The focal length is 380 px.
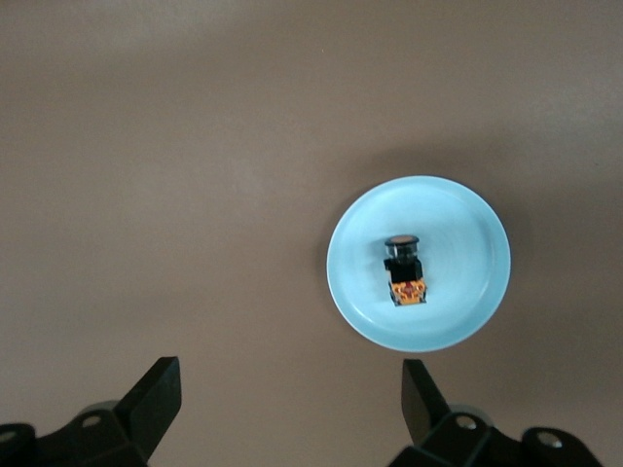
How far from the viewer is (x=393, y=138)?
38.5 centimetres

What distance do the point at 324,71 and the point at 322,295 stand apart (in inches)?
9.28

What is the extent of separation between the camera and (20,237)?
442 millimetres

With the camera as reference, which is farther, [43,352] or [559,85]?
[43,352]

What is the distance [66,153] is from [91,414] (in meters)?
0.407

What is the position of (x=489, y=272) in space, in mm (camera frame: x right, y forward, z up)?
(182, 391, -37)

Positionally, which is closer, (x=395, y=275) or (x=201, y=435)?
(x=395, y=275)

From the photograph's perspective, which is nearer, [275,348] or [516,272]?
[516,272]

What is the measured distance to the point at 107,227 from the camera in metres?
0.430

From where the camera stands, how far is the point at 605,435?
419mm

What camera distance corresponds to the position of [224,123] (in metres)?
0.398

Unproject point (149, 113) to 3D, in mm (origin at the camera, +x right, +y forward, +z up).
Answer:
(-178, 403, 134)

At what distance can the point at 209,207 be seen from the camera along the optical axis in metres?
0.415

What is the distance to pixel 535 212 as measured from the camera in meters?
0.385

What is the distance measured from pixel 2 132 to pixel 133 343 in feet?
0.926

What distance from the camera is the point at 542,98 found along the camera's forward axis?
366 millimetres

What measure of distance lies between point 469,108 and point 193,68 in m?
0.286

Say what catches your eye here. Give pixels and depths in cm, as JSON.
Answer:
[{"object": "plate", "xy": [466, 291], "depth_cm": 39.9}]
